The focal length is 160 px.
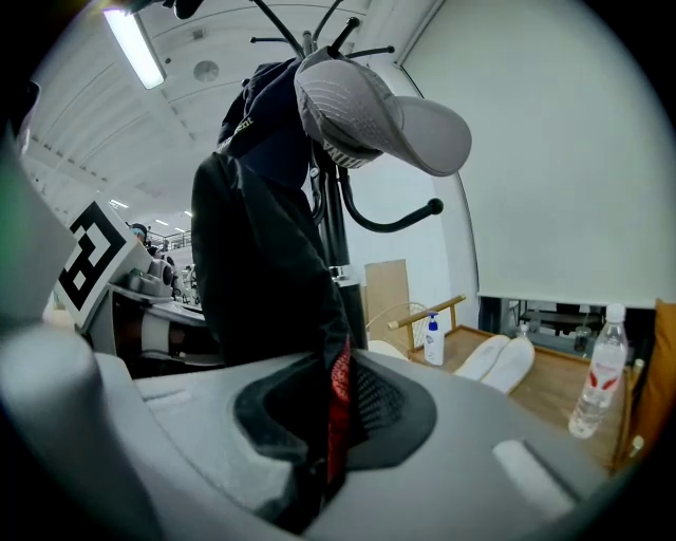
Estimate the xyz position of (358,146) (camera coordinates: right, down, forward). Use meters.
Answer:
(0.019, -0.118, 0.130)

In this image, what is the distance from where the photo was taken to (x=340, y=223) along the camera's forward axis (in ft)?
0.576

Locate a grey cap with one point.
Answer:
[385,111]

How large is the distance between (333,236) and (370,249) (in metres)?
1.360

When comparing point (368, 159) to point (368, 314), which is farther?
point (368, 314)

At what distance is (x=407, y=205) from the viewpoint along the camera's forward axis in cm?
88.2

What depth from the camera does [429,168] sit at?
0.082 meters

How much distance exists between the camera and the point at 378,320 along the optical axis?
4.447 feet

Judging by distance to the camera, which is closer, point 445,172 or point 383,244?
point 445,172

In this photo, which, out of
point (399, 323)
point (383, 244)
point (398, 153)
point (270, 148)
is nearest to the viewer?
point (398, 153)

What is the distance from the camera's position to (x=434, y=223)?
0.705m

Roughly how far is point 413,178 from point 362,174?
729mm

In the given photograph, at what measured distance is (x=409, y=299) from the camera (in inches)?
39.01

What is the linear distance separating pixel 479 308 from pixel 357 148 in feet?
3.261

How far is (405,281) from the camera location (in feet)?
3.336

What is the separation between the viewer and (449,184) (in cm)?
67.1

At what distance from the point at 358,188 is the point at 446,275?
1.226 metres

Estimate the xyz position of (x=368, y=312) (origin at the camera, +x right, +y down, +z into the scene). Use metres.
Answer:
(0.305, 0.452, 1.624)
